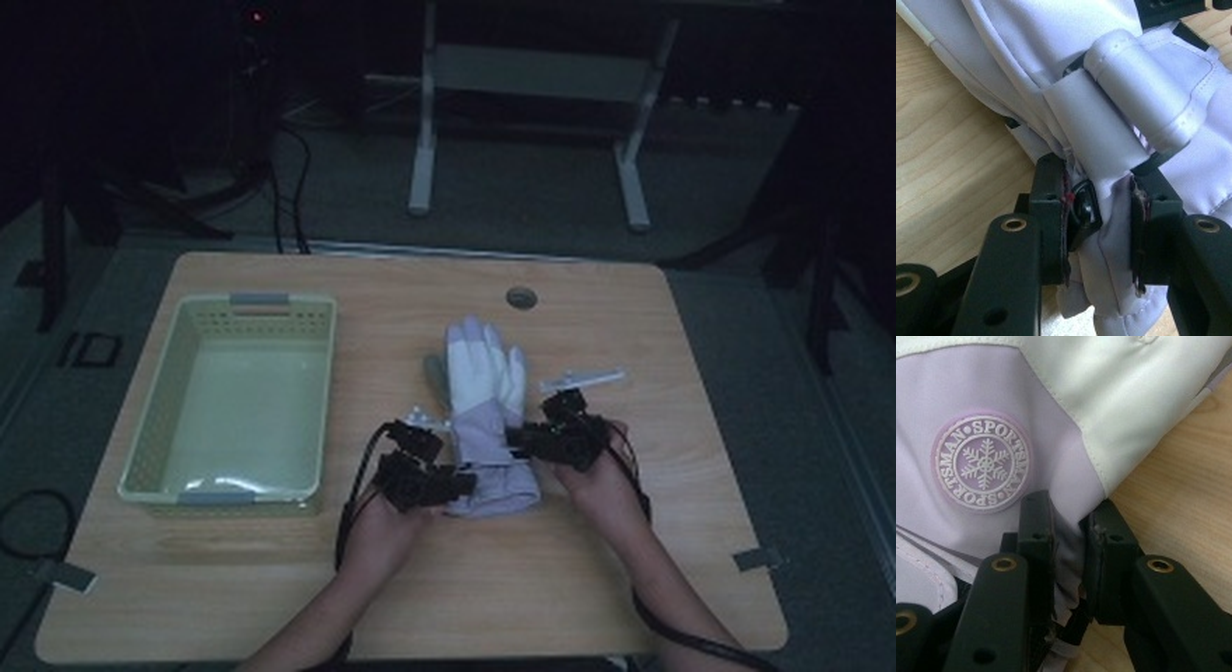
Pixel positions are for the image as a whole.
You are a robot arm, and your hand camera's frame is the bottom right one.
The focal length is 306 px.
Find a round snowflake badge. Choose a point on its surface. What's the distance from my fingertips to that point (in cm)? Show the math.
Where the fingertips would meet: pixel (1058, 521), depth: about 11.2 cm
Round snowflake badge: pixel (982, 462), depth: about 8.3 cm
Ahead = object depth - fingertip depth = 8.3 - 11.2 = -2.9 cm
Right of the fingertips: about -2.3 cm
Down from the fingertips: about -1.8 cm
Distance = sqrt(ahead^2 + right^2 + down^2) = sqrt((-2.9)^2 + (-2.3)^2 + (-1.8)^2) = 4.1 cm
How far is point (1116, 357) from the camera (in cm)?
7.9
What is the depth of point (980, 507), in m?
0.086
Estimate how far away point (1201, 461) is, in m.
0.143
